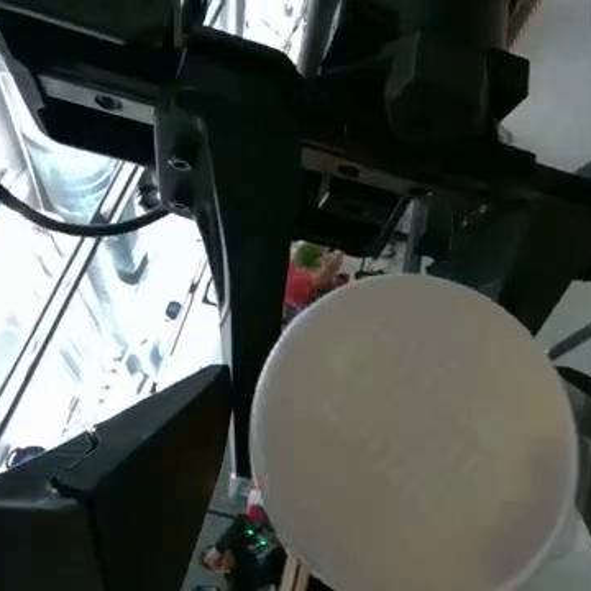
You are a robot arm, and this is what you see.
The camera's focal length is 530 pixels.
> Report the depth value at the white cap @ x=404, y=429.
(A) 1.6 inches
(B) 2.8 inches
B
